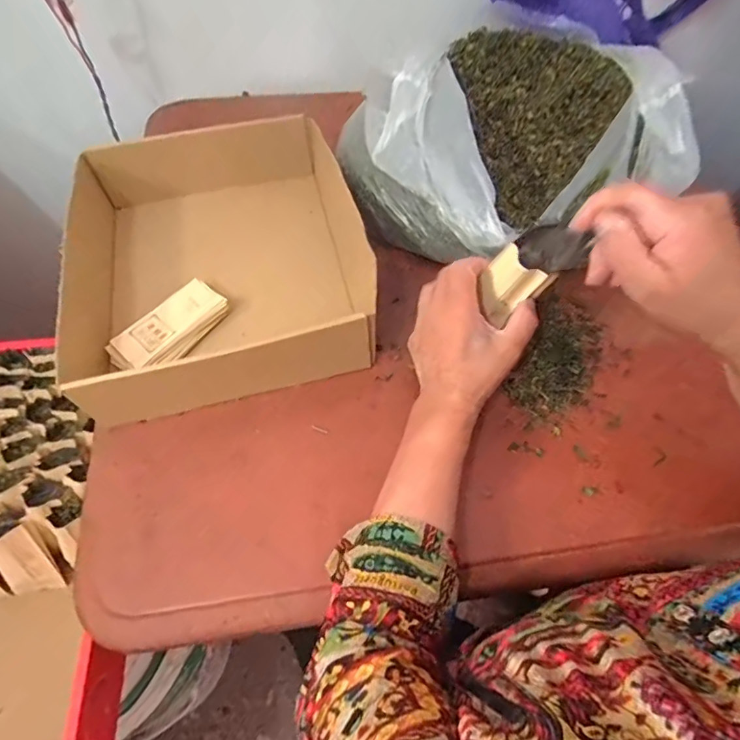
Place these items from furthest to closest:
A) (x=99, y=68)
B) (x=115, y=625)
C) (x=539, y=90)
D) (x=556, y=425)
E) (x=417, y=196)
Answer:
(x=99, y=68)
(x=539, y=90)
(x=417, y=196)
(x=556, y=425)
(x=115, y=625)

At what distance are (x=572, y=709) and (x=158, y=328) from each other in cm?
45.8

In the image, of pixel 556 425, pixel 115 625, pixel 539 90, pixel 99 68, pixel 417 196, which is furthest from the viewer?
pixel 99 68

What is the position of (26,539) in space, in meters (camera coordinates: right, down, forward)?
(-0.345, 0.170, 0.487)

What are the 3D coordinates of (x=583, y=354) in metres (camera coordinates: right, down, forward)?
(0.214, -0.015, 0.486)

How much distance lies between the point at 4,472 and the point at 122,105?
560mm

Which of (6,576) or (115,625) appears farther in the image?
(6,576)

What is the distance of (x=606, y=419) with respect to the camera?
1.491ft

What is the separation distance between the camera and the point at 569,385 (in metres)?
0.470

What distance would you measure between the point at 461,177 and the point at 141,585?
455 mm

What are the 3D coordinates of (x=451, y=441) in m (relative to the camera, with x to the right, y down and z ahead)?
(0.066, 0.058, 0.390)

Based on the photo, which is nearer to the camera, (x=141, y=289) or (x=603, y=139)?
(x=603, y=139)

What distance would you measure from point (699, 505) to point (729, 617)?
0.203 metres

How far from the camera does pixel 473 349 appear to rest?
1.272 feet

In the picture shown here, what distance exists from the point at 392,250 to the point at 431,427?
252mm

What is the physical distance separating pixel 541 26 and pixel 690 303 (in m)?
0.469

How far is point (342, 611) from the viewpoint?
1.079ft

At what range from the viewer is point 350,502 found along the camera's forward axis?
42.3 cm

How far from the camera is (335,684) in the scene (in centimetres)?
28.7

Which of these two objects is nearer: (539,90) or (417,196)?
(417,196)

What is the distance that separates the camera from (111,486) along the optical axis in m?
0.430

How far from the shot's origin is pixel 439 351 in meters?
0.402

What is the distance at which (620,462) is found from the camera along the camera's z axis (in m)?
0.438
